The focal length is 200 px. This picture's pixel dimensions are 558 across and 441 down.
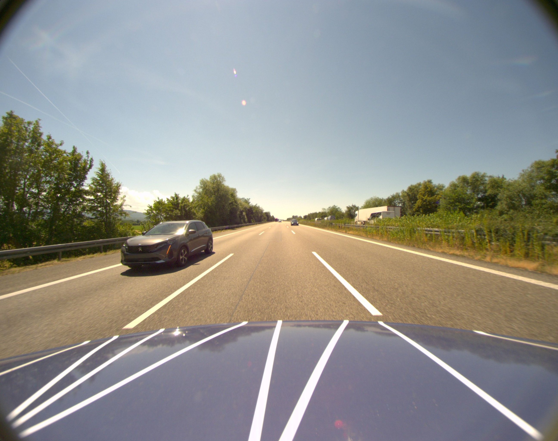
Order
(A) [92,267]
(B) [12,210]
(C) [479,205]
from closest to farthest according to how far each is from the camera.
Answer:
(A) [92,267]
(B) [12,210]
(C) [479,205]

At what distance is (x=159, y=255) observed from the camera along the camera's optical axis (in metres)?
6.08

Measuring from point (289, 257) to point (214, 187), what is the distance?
1339 inches

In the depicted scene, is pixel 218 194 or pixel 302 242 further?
pixel 218 194

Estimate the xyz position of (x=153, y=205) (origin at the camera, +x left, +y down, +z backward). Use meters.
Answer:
(15.16, -2.11, -23.47)

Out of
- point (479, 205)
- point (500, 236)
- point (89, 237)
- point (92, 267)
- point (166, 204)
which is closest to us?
point (500, 236)

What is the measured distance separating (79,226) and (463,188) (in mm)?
48513

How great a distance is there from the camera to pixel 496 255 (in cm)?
670

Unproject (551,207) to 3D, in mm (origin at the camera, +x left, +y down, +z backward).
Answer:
(-31095, -1762, -22443)

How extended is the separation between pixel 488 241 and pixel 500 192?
3125 centimetres

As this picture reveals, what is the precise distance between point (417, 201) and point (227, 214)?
138 ft

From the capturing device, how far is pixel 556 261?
5.42 m

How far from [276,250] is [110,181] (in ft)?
45.5

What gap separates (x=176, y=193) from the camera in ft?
88.3

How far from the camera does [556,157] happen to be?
77.4 ft

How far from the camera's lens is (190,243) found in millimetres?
7550

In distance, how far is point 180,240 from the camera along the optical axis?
6.94 m

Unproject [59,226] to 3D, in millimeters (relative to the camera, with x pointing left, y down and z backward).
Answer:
(13496, 210, -11966)

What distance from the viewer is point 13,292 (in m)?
5.11

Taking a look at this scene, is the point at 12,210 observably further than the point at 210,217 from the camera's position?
No

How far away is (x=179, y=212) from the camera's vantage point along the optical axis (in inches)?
1061

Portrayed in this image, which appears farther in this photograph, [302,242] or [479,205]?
[479,205]

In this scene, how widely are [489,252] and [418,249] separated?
2.49m
